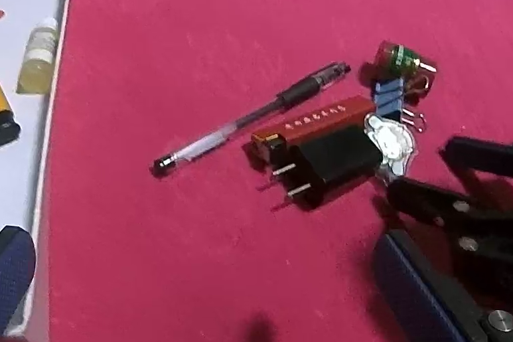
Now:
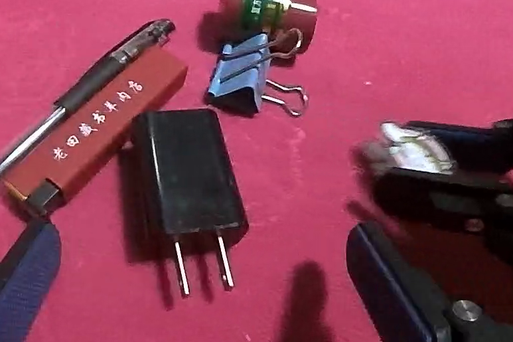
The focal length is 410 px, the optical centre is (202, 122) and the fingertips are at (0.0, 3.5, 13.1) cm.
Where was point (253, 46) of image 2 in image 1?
[395, 87]
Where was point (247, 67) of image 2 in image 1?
[392, 100]
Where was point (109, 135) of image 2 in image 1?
[322, 124]
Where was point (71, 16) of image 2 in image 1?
[278, 47]
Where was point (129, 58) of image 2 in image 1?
[323, 81]
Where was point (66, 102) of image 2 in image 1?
[283, 97]
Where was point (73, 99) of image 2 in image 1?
[287, 96]
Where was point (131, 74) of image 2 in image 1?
[334, 98]
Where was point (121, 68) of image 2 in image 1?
[318, 86]
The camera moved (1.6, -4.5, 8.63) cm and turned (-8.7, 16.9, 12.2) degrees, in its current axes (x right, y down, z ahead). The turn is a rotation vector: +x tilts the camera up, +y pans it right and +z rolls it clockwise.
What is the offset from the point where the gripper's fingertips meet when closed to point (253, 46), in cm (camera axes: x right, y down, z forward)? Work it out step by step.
In image 1: (395, 87)
Lens distortion: too large to triangulate
Depth: about 16.1 cm
Right of the camera = (x - centre x) * depth / focal length = (253 - 202) * 16.1 / 410 = 2.0 cm
Down from the camera = (y - centre y) * depth / focal length = (46 - 122) * 16.1 / 410 = -3.0 cm
Offset = (right, down, depth) - fingertips = (2.0, -3.0, 16.1) - (0.0, 3.5, 13.1) = (2.0, -6.5, 3.0) cm
Between the fingers? no
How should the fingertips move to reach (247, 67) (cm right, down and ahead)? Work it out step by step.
In image 1: (392, 100)
Lens distortion: too large to triangulate
Depth: about 15.6 cm
Right of the camera = (x - centre x) * depth / focal length = (247 - 202) * 15.6 / 410 = 1.7 cm
Down from the camera = (y - centre y) * depth / focal length = (67 - 122) * 15.6 / 410 = -2.1 cm
Offset = (right, down, depth) - fingertips = (1.7, -2.1, 15.6) - (0.0, 3.5, 13.1) = (1.7, -5.6, 2.5) cm
Between the fingers? no
